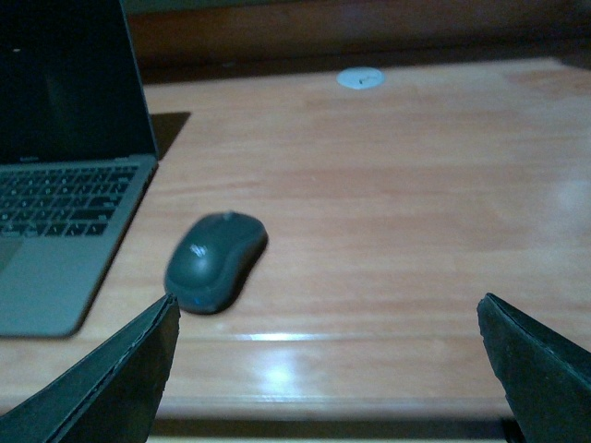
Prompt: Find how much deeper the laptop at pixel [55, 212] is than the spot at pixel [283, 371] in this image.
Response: 0.105 m

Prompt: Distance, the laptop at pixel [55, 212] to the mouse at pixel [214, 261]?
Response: 0.195 m

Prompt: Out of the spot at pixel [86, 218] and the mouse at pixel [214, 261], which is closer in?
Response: the mouse at pixel [214, 261]

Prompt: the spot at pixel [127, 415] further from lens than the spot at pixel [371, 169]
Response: no

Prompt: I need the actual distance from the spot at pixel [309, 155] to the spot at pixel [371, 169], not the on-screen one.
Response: 0.070 m

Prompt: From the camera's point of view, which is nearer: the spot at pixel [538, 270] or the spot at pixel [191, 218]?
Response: the spot at pixel [538, 270]

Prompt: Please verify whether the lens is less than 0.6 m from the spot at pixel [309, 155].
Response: yes

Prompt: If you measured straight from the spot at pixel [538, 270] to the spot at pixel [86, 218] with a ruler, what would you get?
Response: 0.391 m

